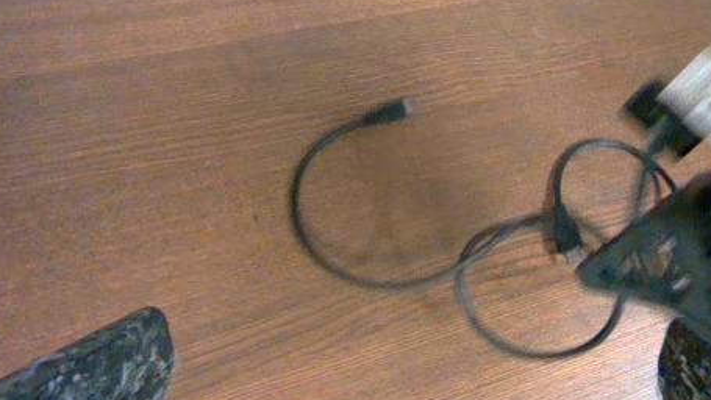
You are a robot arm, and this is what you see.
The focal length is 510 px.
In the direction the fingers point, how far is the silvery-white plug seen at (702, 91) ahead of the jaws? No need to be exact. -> 17 cm
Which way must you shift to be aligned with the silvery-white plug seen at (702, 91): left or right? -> Right
